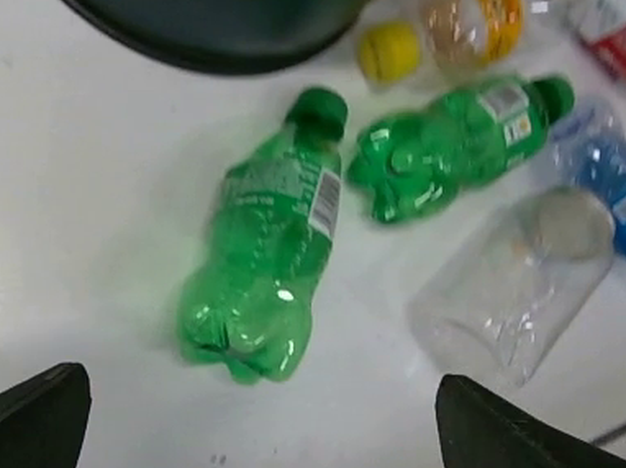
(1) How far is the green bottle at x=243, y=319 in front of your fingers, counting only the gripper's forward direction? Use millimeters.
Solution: Around 87mm
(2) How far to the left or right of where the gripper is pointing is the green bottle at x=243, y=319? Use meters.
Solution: 0.012m left
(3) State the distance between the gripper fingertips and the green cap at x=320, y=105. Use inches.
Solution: Around 8.9in
